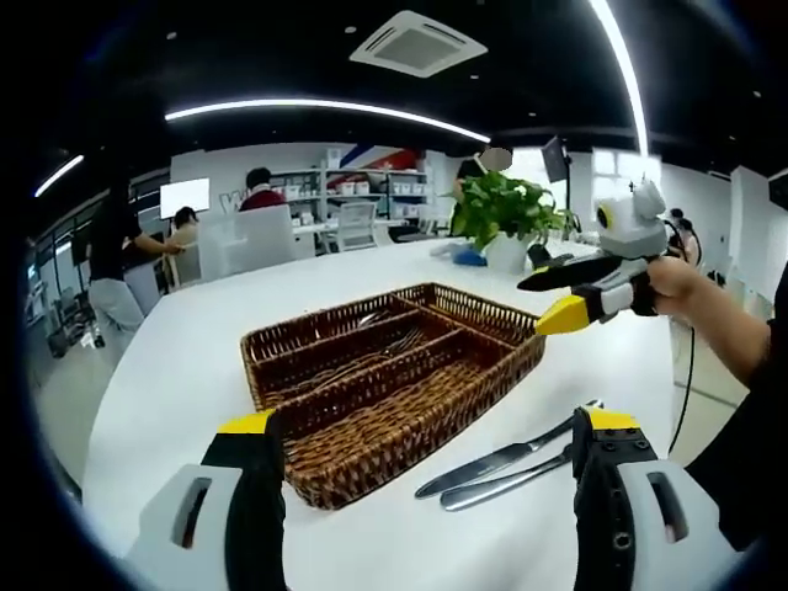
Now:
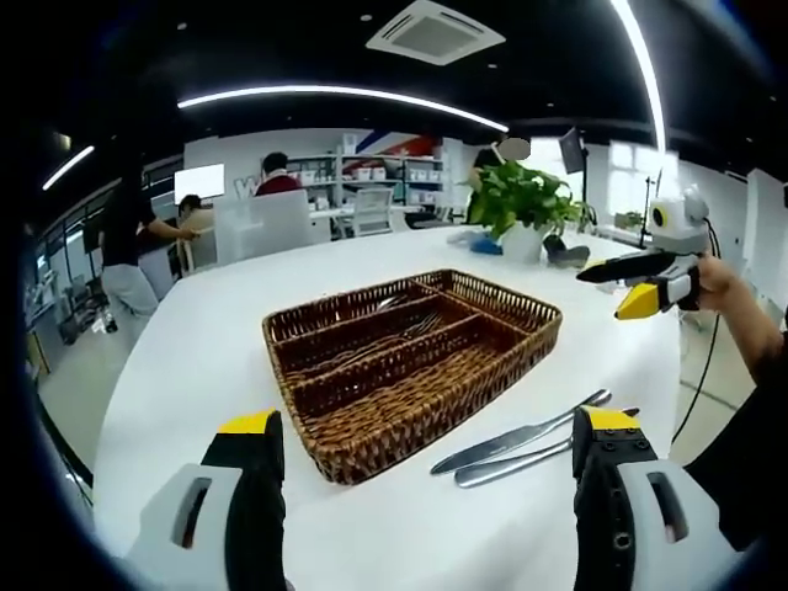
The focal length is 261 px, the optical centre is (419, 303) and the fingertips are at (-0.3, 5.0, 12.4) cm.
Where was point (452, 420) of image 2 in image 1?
[435, 441]
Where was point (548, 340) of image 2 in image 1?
[535, 353]
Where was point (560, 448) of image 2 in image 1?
[552, 464]
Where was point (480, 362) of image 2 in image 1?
[465, 378]
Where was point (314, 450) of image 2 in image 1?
[290, 475]
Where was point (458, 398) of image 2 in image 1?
[441, 418]
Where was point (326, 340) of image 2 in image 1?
[305, 359]
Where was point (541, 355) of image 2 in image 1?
[527, 368]
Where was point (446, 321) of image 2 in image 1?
[428, 337]
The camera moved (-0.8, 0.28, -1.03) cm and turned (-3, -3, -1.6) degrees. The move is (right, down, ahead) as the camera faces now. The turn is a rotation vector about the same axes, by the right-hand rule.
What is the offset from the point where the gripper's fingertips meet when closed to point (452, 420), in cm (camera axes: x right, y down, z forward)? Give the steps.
Same point in image 1: (435, 441)
Lens distortion: small
Corrected for the turn = (435, 441) rotated by (3, 3, 1.6) degrees = (445, 425)
Parallax in x = 445 - 452 = -7 px, too small to triangulate
Estimated depth ≈ 21.6 cm
Right of the camera ≈ 3.0 cm
Down from the camera ≈ 10.5 cm
From the fingertips = (right, down, depth) - fingertips = (3.0, 10.5, 21.6) - (-0.3, 5.0, 12.4) = (3.3, 5.5, 9.2) cm
Would the fingertips close on that exact spot? no
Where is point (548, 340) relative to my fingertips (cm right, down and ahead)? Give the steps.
Same point in image 1: (535, 353)
Lens distortion: small
Corrected for the turn = (535, 353) rotated by (3, 3, 1.6) degrees = (549, 343)
Parallax in y = 343 - 340 = 3 px, too small to triangulate
Estimated depth ≈ 30.9 cm
Right of the camera ≈ 16.9 cm
Down from the camera ≈ 4.9 cm
From the fingertips = (right, down, depth) - fingertips = (16.9, 4.9, 30.9) - (-0.3, 5.0, 12.4) = (17.2, -0.1, 18.5) cm
Would the fingertips close on that exact spot? no
